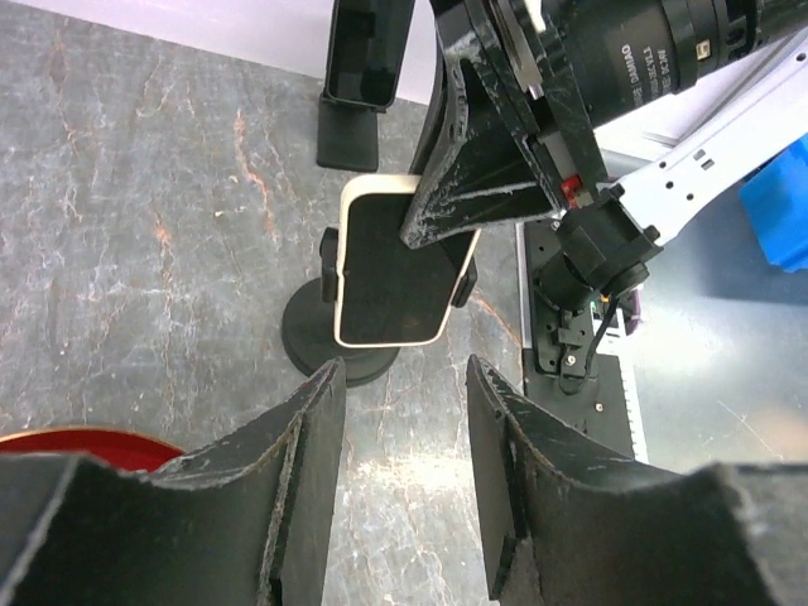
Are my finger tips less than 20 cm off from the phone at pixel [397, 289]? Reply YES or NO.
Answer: YES
